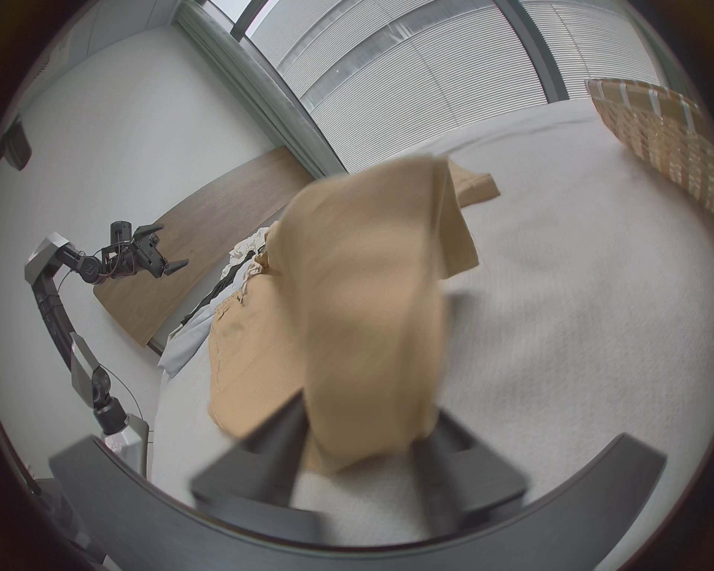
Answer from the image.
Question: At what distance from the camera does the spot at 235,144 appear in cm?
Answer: Approx. 99.2 cm.

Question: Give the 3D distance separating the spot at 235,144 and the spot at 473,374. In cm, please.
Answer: Approx. 162.0 cm.

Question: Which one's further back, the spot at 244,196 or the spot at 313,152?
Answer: The spot at 313,152.

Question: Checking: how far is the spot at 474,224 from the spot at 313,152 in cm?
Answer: Approx. 141.1 cm.

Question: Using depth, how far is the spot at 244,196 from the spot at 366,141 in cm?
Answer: Approx. 85.3 cm.

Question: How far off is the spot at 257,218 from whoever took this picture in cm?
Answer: Approx. 104.6 cm.

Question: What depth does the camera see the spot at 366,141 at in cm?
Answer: Approx. 109.3 cm.

